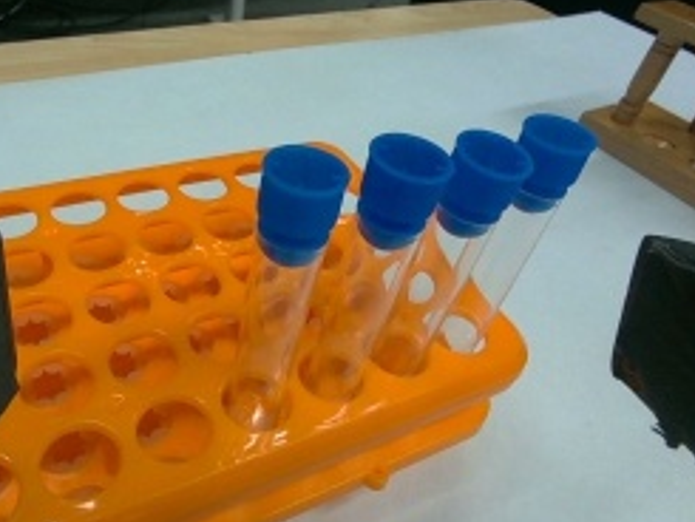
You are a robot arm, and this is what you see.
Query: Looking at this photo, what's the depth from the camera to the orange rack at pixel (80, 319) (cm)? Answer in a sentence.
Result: The z-distance from the camera to the orange rack at pixel (80, 319) is 16.3 cm.
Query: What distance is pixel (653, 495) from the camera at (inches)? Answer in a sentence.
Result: In camera coordinates, pixel (653, 495) has a depth of 9.0 in.
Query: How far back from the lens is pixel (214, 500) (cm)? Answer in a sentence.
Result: Along the camera's viewing axis, pixel (214, 500) is 14.5 cm out.
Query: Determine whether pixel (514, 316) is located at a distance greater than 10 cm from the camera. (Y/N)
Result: Y
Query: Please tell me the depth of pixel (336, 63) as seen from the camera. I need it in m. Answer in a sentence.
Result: From the viewpoint of this photo, pixel (336, 63) is 0.432 m away.
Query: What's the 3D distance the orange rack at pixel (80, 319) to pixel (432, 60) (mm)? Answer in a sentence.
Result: The orange rack at pixel (80, 319) and pixel (432, 60) sit about 375 mm from each other.
